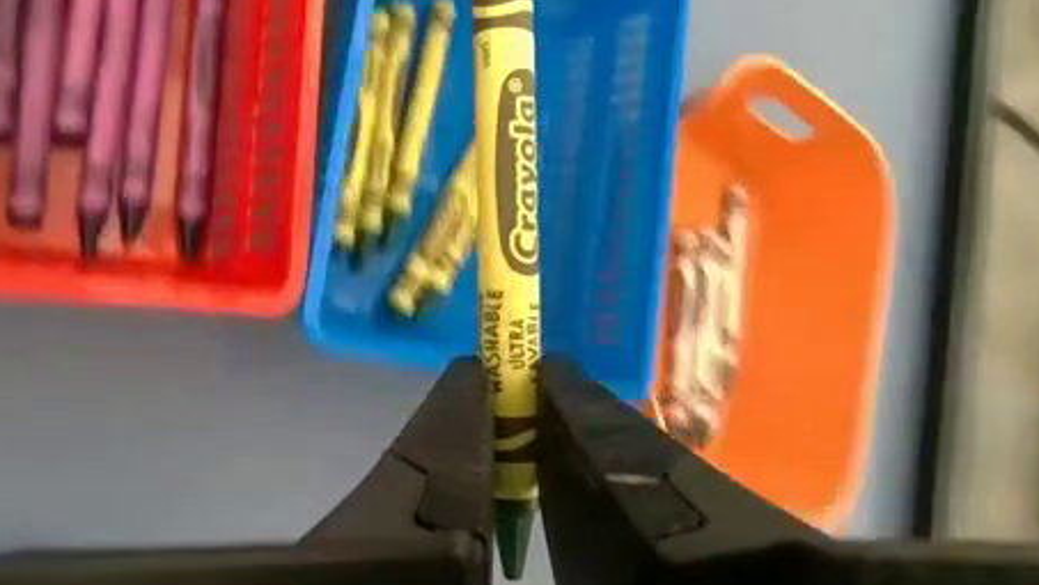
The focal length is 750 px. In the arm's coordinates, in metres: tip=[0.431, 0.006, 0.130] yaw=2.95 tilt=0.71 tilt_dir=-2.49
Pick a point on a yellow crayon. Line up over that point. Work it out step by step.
Yellow crayon: pixel (503, 212)
Spot straight below the gripper: (252, 400)
Offset right in the picture ≈ -0.010 m, ignoring height (the point only appears right of the landing spot because of the viewpoint)
Offset up in the picture ≈ 0.026 m
Picture right, in the arm's axes = (cos(yaw), sin(yaw)) = (cos(2.95), sin(2.95)) = (-0.982, 0.190)
Picture up, in the arm's axes = (-sin(yaw), cos(yaw)) = (-0.190, -0.982)
Move = offset right × picture right + offset up × picture up = -0.010 × (-0.982, 0.190) + 0.026 × (-0.190, -0.982) = (0.005, -0.027) m
Target = tip + move = (0.431, 0.006) + (0.005, -0.027) = (0.436, -0.021) m
Length of the move = √(0.005² + (-0.027)²) = 0.027 m
Lined up already (within 0.02 m)? 0.027 ≥ 0.02, so no
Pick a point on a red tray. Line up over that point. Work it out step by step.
Red tray: pixel (47, 278)
Spot straight below the gripper: (252, 400)
Offset right in the picture ≈ -0.060 m
Offset up in the picture ≈ 0.024 m
Picture right, in the arm's axes = (cos(yaw), sin(yaw)) = (cos(2.95), sin(2.95)) = (-0.982, 0.190)
Picture up, in the arm's axes = (-sin(yaw), cos(yaw)) = (-0.190, -0.982)
Move = offset right × picture right + offset up × picture up = -0.060 × (-0.982, 0.190) + 0.024 × (-0.190, -0.982) = (0.054, -0.035) m
Target = tip + move = (0.431, 0.006) + (0.054, -0.035) = (0.485, -0.029) m
Length of the move = √(0.054² + (-0.035)²) = 0.064 m
Lined up already (within 0.02 m)? 0.064 ≥ 0.02, so no
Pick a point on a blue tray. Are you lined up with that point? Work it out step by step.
Blue tray: pixel (622, 120)
Spot straight below the gripper: (252, 400)
Offset right in the picture ≈ 0.112 m
Offset up in the picture ≈ 0.095 m
Picture right, in the arm's axes = (cos(yaw), sin(yaw)) = (cos(2.95), sin(2.95)) = (-0.982, 0.190)
Picture up, in the arm's axes = (-sin(yaw), cos(yaw)) = (-0.190, -0.982)
Move = offset right × picture right + offset up × picture up = 0.112 × (-0.982, 0.190) + 0.095 × (-0.190, -0.982) = (-0.128, -0.072) m
Target = tip + move = (0.431, 0.006) + (-0.128, -0.072) = (0.303, -0.066) m
Length of the move = √((-0.128)² + (-0.072)²) = 0.147 m
Lined up (within 0.02 m)? 0.147 ≥ 0.02, so no
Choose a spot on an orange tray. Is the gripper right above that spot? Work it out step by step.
Orange tray: pixel (803, 281)
Spot straight below the gripper: (252, 400)
Offset right in the picture ≈ 0.221 m
Offset up in the picture ≈ 0.049 m
Picture right, in the arm's axes = (cos(yaw), sin(yaw)) = (cos(2.95), sin(2.95)) = (-0.982, 0.190)
Picture up, in the arm's axes = (-sin(yaw), cos(yaw)) = (-0.190, -0.982)
Move = offset right × picture right + offset up × picture up = 0.221 × (-0.982, 0.190) + 0.049 × (-0.190, -0.982) = (-0.226, -0.006) m
Target = tip + move = (0.431, 0.006) + (-0.226, -0.006) = (0.205, 0.000) m
Length of the move = √((-0.226)² + (-0.006)²) = 0.226 m
Lined up (within 0.02 m)? 0.226 ≥ 0.02, so no
